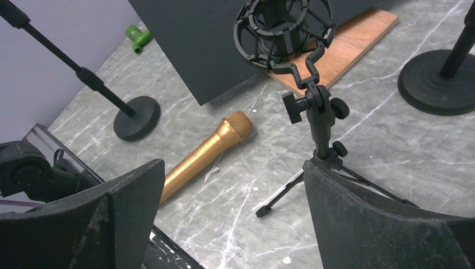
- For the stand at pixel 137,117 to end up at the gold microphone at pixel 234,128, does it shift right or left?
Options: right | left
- right
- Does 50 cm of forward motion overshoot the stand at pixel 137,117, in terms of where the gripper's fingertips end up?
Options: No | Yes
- Yes
